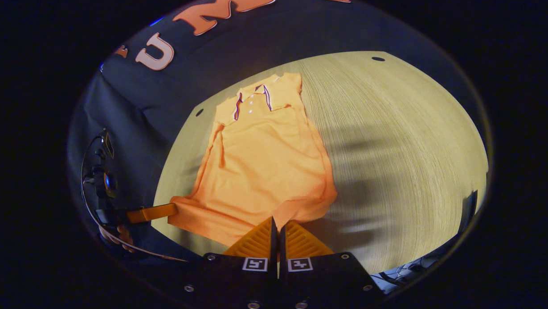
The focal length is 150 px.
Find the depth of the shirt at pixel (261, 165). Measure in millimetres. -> 252 millimetres or so.
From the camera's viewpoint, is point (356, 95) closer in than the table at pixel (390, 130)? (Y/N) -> N.
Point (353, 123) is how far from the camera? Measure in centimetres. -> 21.7 centimetres, roughly.
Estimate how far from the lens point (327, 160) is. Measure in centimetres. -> That's 20.4 centimetres.
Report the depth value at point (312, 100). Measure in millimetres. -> That's 297 millimetres.
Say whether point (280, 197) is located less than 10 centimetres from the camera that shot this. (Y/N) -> N.
